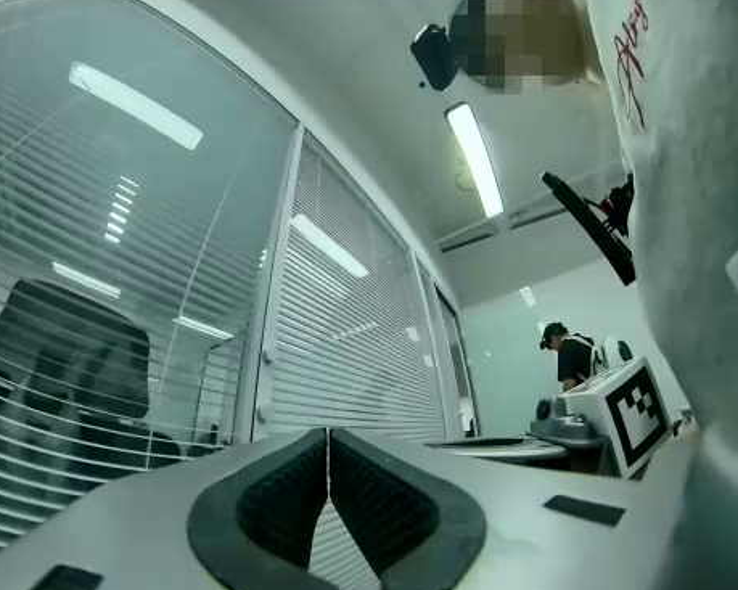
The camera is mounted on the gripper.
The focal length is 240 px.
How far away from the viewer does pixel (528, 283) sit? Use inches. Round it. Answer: About 100 inches.
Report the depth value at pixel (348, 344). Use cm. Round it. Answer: About 68 centimetres.
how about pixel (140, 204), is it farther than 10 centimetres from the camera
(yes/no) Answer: Yes.
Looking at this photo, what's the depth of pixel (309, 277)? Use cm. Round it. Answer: About 65 centimetres.
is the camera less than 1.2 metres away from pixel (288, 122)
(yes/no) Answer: Yes.
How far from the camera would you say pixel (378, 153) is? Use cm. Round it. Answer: About 219 centimetres.
